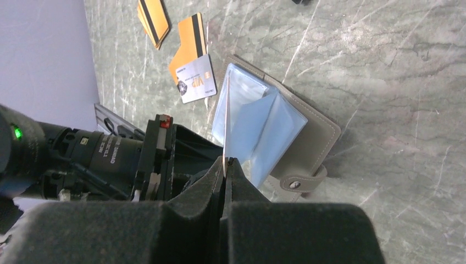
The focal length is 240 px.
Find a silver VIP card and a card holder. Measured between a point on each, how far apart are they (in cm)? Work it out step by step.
Silver VIP card: at (194, 75), depth ≈ 34.2 cm
Card holder: at (298, 172), depth ≈ 24.2 cm
Offset across the image ≈ 17.3 cm
Depth offset = 34.2 − 24.2 = 10.0 cm
Distance = √(offset across the image² + depth offset²) = √(17.3² + 10.0²) = 20.0 cm
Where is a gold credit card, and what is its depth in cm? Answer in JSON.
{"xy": [191, 50], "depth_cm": 33.6}
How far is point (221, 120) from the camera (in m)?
0.308
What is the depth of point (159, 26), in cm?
37.2
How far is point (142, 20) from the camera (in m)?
0.410
